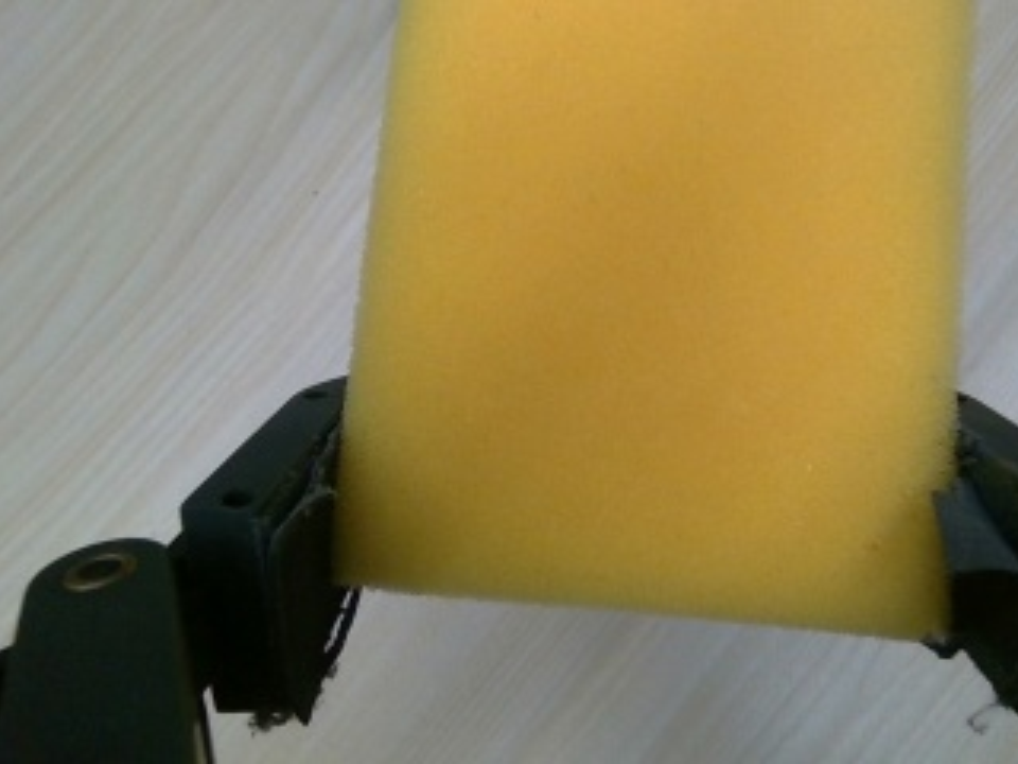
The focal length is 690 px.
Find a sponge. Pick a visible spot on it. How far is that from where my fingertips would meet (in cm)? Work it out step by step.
Where the fingertips would meet: at (625, 428), depth ≈ 11.4 cm
Sponge: at (647, 428), depth ≈ 7.5 cm
Forward = object depth − fingertip depth = 7.5 − 11.4 = -3.9 cm
Right of the fingertips ≈ -0.1 cm
Down from the fingertips ≈ -0.2 cm
Straight-line distance = √(forward² + right² + down²) = √((-3.9)² + (-0.1)² + (-0.2)²) = 3.9 cm
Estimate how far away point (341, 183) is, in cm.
25.5
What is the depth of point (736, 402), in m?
0.07
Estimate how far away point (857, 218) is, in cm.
7.5
